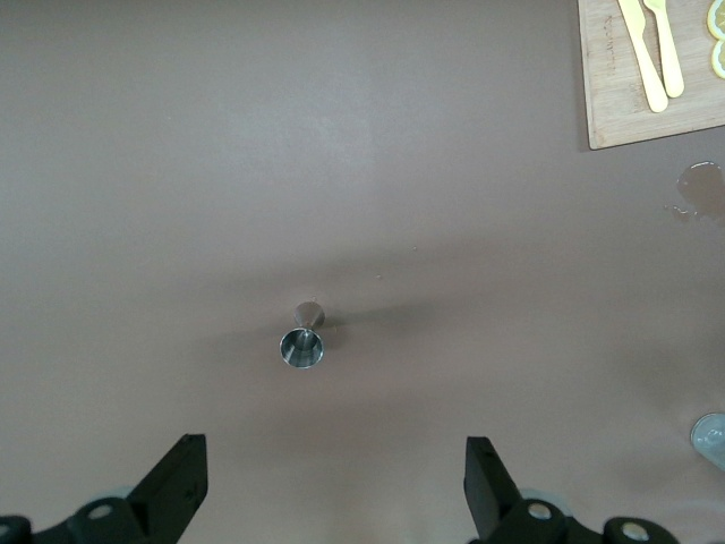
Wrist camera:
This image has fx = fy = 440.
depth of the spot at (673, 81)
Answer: 21.0 in
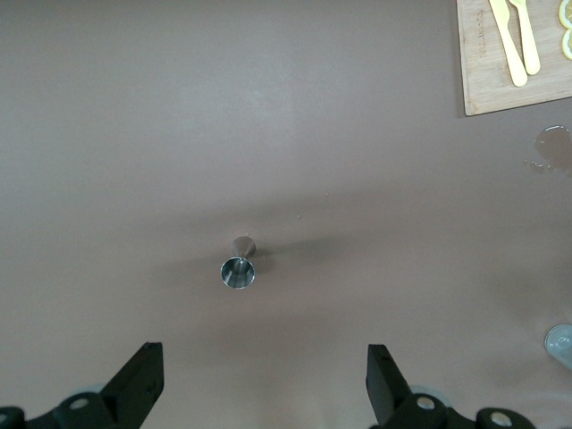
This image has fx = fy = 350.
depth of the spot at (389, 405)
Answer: 4.6 in
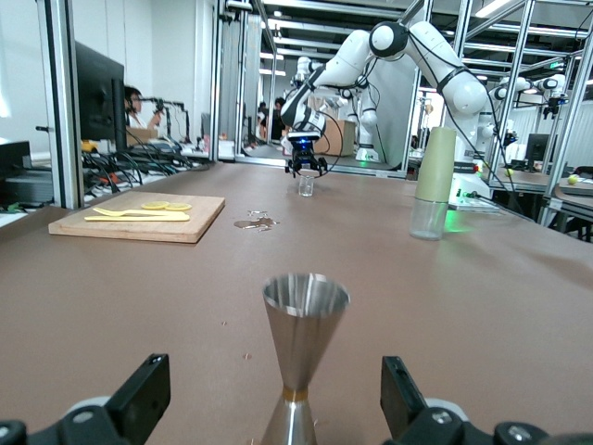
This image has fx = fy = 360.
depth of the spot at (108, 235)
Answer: 23.3 in
